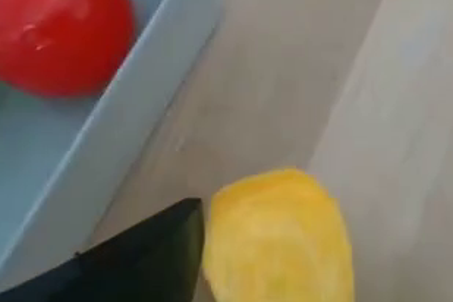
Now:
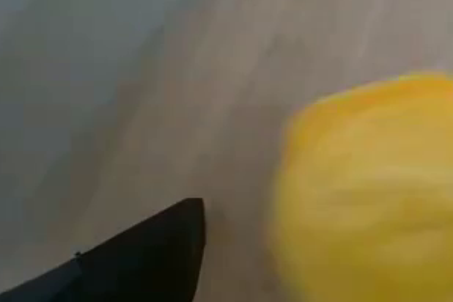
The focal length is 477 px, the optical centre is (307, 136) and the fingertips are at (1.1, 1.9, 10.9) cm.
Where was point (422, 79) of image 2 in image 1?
[281, 173]
